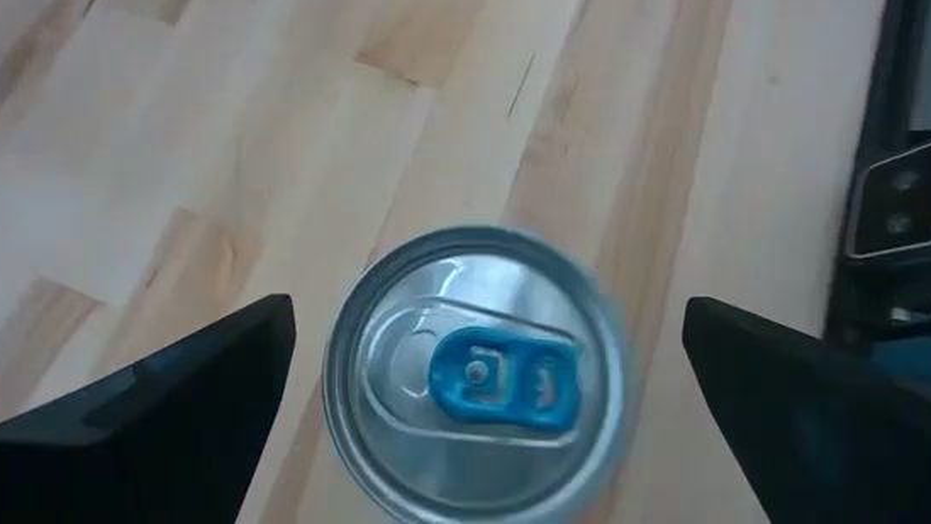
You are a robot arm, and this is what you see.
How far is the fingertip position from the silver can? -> I estimate 2 centimeters.
